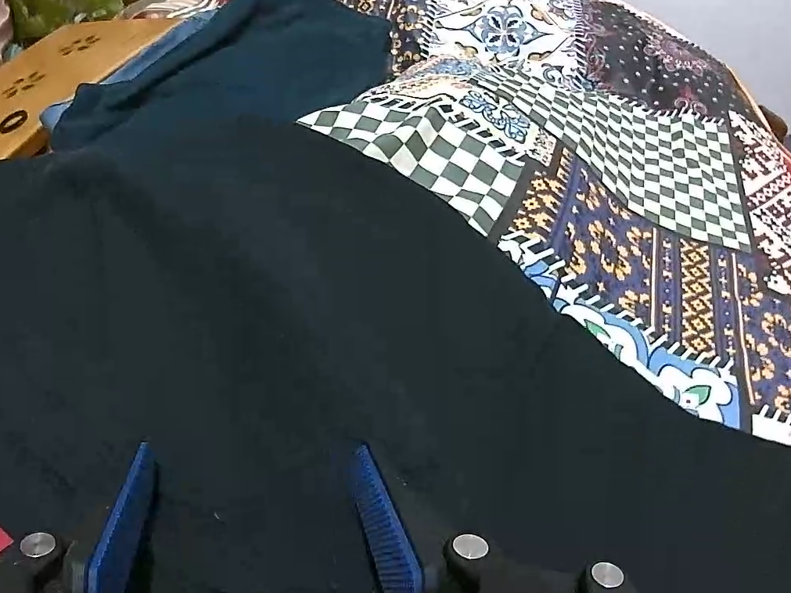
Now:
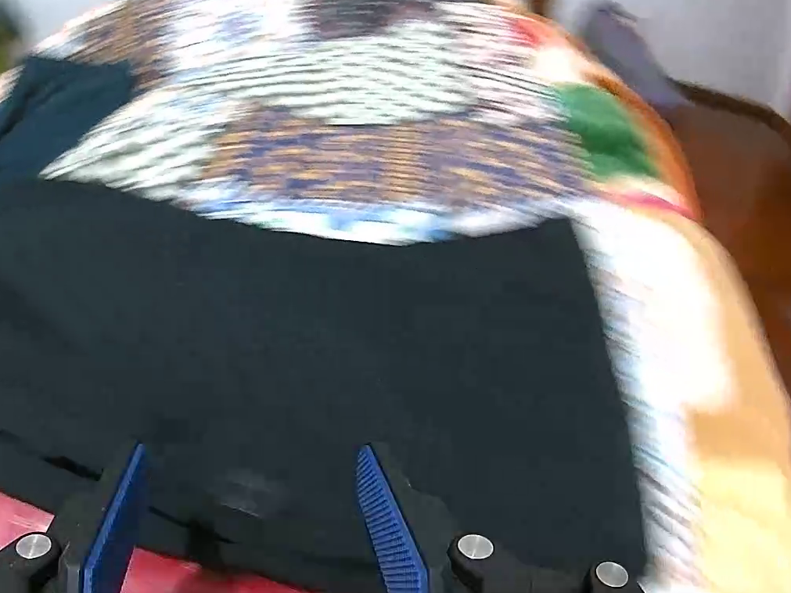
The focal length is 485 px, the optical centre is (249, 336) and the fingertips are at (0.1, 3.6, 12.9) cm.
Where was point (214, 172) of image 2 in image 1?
[525, 223]
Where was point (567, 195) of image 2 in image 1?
out of view
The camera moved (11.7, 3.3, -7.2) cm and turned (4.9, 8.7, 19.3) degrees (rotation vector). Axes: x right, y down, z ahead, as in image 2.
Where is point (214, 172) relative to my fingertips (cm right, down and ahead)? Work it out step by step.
Same point in image 1: (525, 223)
Lens distortion: too large to triangulate
Depth ≈ 33.5 cm
Right of the camera ≈ -2.5 cm
Down from the camera ≈ -11.8 cm
From the fingertips = (right, down, depth) - fingertips = (-2.5, -11.8, 33.5) - (0.1, 3.6, 12.9) = (-2.6, -15.4, 20.6) cm
Between the fingers? no
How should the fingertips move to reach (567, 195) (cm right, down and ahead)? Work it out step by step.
Same point in image 1: out of view, so can't triangulate
Depth ≈ 22.7 cm
Right of the camera ≈ 18.3 cm
Down from the camera ≈ -8.1 cm
From the fingertips = (right, down, depth) - fingertips = (18.3, -8.1, 22.7) - (0.1, 3.6, 12.9) = (18.2, -11.7, 9.8) cm
Between the fingers? no
